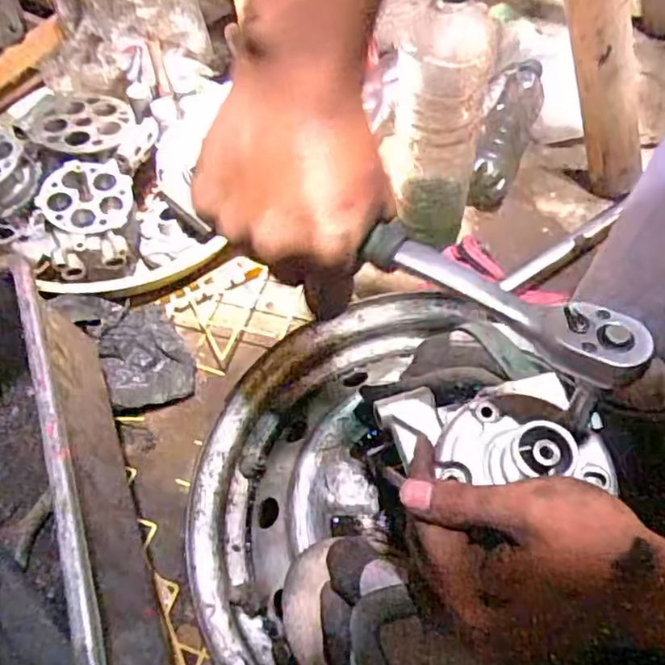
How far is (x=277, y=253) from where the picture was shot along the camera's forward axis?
281mm

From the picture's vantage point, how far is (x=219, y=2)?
795mm

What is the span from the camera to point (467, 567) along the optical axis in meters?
0.28

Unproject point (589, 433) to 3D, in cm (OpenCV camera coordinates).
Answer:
(13.1, 5.2, 31.6)

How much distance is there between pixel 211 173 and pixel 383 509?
27.8 centimetres

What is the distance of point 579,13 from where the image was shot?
60.6 centimetres

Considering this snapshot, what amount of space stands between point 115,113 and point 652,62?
0.74 metres

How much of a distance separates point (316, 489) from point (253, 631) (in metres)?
0.10

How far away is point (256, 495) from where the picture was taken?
47.5cm

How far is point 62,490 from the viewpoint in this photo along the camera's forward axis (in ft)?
1.29

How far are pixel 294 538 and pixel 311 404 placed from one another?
11.8 centimetres

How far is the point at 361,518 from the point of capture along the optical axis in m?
0.45

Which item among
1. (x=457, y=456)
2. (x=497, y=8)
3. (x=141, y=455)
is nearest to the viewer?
(x=457, y=456)

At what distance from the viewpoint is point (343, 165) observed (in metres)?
0.28

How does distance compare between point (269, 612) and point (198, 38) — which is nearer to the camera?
point (269, 612)

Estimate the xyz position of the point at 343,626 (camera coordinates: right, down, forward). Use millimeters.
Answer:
(6, 169, 358)

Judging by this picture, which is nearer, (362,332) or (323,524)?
(323,524)

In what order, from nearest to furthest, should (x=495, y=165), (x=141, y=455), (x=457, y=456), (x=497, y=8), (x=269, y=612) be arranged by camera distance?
1. (x=457, y=456)
2. (x=269, y=612)
3. (x=141, y=455)
4. (x=495, y=165)
5. (x=497, y=8)

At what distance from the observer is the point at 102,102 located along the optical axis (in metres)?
0.72

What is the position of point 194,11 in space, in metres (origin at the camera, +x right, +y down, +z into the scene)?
(-0.173, -0.401, 0.778)

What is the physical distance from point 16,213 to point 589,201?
2.235ft

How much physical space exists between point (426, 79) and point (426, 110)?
32mm

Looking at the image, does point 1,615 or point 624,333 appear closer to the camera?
point 624,333
